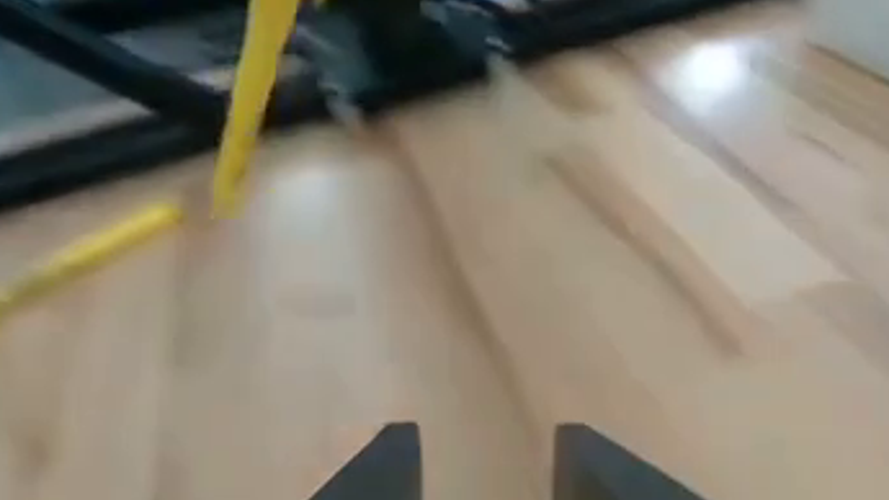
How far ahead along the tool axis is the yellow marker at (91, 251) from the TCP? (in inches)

approximately 13.9 inches

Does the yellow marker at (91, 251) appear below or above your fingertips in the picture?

above

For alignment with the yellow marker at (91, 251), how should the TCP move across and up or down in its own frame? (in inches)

left 7.5 inches; down 2.9 inches

